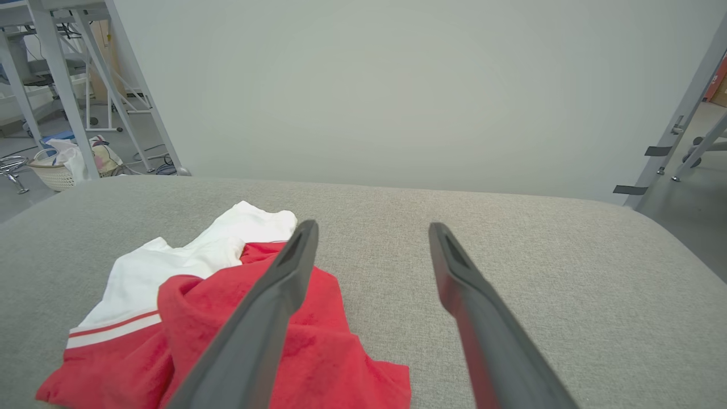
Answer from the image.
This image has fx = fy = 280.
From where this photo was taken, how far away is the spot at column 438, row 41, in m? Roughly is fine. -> around 0.51m
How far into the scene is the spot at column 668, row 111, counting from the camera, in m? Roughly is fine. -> around 0.49m
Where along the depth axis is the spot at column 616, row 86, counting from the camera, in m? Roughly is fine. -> around 0.49m
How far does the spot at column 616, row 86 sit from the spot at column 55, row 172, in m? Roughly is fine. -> around 1.97m
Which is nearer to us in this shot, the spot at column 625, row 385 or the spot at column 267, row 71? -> the spot at column 625, row 385
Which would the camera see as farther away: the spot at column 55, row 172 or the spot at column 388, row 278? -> the spot at column 55, row 172
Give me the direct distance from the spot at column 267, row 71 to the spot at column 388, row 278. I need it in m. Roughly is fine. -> around 0.55m
